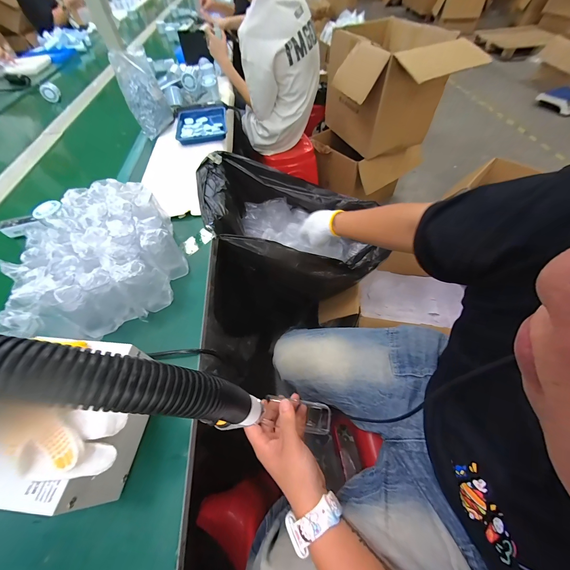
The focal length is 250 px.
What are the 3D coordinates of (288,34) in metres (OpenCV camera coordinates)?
(0.011, -0.938, 0.921)

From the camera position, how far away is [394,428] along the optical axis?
43.6 cm

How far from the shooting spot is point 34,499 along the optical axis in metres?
0.220

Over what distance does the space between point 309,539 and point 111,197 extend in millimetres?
622

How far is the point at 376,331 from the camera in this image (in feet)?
1.789

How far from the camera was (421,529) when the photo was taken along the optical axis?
0.326 meters

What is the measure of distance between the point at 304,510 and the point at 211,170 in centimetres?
75.0

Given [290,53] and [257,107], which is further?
[257,107]

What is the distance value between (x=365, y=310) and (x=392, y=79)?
983 millimetres

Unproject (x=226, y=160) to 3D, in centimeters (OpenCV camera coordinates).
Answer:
(-17.7, -37.3, 74.1)

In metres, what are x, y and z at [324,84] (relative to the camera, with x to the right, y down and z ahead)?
(0.269, -1.368, 1.685)

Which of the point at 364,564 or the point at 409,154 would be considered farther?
the point at 409,154

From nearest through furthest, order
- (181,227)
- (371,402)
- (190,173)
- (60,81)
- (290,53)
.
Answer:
(371,402) < (181,227) < (190,173) < (290,53) < (60,81)

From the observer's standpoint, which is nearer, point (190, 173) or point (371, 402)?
point (371, 402)

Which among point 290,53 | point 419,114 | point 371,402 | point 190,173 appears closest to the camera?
point 371,402

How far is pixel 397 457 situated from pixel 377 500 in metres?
0.095

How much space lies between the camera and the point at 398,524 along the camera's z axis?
331 mm

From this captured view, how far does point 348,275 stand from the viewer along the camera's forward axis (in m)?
0.714

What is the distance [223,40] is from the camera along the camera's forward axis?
3.568 ft

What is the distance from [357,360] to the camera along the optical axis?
0.511 meters

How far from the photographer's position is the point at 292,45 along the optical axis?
3.067ft

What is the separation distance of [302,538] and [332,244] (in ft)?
2.302

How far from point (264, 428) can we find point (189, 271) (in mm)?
319
